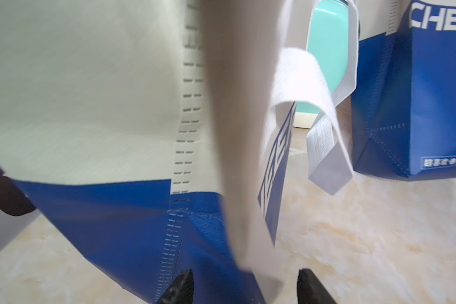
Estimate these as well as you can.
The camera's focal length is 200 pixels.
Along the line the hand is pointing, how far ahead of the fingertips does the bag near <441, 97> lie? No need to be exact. 16 cm.
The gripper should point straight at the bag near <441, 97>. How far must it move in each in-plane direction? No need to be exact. 21 cm to the right, then 5 cm up.
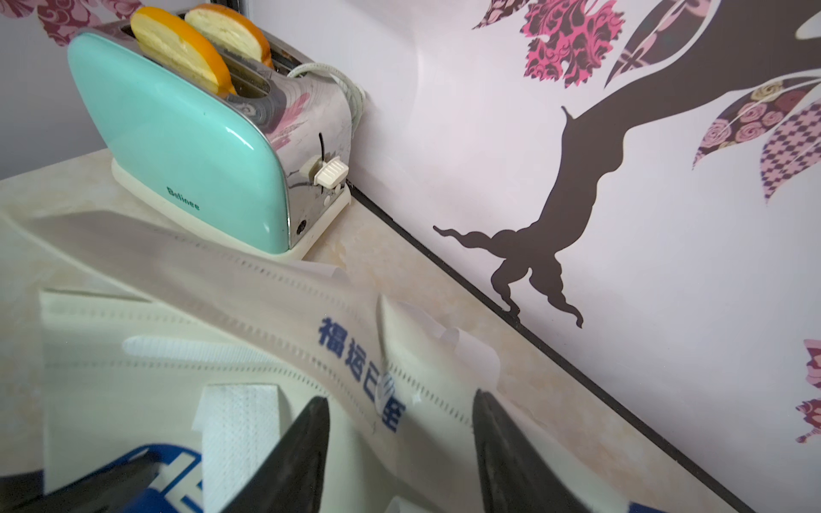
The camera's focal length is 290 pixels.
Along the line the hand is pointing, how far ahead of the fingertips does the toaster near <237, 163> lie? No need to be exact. 21 cm.
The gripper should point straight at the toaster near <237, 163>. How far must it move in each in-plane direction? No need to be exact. 15 cm to the left, then 3 cm up.
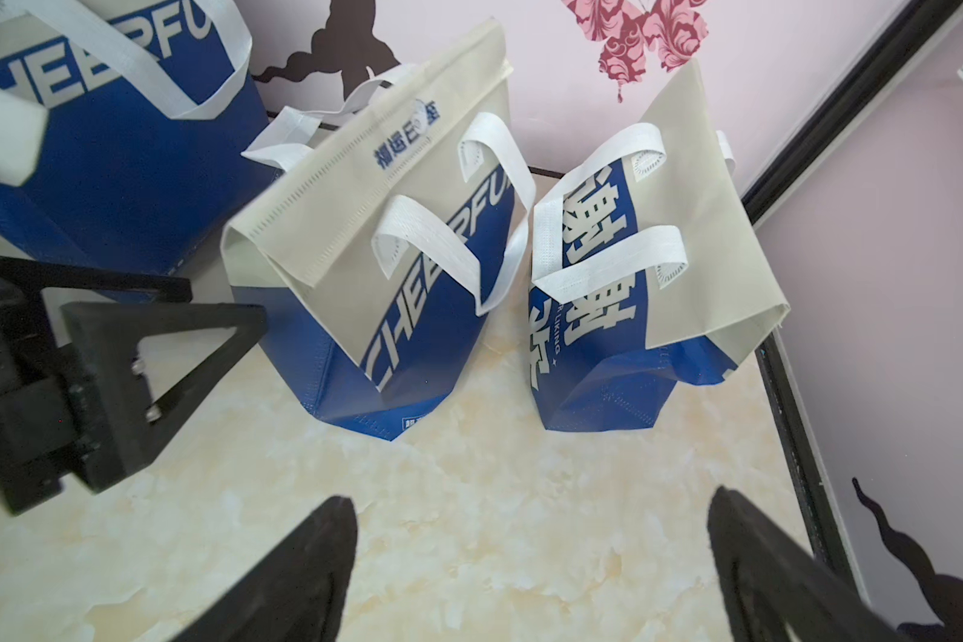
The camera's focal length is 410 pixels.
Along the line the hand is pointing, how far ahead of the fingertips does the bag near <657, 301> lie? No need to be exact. 17 cm.
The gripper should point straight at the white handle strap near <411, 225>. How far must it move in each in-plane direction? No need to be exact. 6 cm to the left, then 2 cm up.
